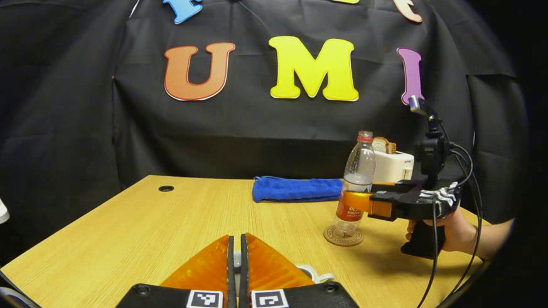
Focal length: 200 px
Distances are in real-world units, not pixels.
Based on this photo, what's the distance between point (x=287, y=280) and point (x=282, y=66)?
0.750 metres
Depth to point (x=397, y=158), please.
0.511 metres
distance from camera to point (x=169, y=272)?
0.221 metres
the depth at point (x=287, y=280)?
0.088 metres
From the camera's point of view, is point (x=267, y=253) or point (x=282, y=66) farther away?
point (x=282, y=66)
